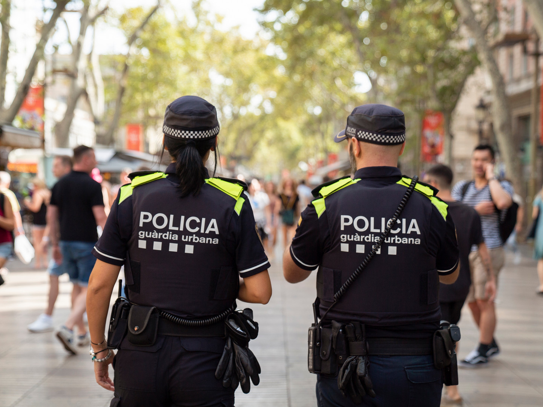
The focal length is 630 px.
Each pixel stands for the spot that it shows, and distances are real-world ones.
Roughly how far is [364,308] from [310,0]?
71.5ft

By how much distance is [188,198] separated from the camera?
2553 millimetres

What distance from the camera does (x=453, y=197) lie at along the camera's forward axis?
5.98 m

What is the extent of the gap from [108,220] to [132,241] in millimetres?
137

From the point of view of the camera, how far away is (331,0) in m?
22.5

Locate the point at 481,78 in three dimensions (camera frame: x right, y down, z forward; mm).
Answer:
(12421, -7399, 37360)

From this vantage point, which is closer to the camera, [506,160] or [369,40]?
[506,160]

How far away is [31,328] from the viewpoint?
7.20 meters

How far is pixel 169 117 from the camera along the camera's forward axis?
261 cm

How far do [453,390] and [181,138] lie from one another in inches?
133

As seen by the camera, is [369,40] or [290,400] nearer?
[290,400]

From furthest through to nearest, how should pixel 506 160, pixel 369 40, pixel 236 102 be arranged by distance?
pixel 236 102 > pixel 369 40 > pixel 506 160

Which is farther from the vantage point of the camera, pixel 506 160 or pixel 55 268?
pixel 506 160

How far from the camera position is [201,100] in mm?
2678

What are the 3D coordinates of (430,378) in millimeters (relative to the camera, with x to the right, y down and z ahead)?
(659, 723, 2611)

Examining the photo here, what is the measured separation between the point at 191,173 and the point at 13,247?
19.4 feet

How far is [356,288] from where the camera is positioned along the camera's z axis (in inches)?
103

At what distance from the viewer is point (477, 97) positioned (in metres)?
34.6

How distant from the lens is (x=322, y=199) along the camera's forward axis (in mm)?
2701

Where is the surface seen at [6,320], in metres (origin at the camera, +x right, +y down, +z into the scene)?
(-3.29, 1.45, 7.87)

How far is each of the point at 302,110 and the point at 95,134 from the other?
3202 cm

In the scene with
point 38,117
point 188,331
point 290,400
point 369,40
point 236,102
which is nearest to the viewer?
point 188,331

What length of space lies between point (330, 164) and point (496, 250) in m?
48.7
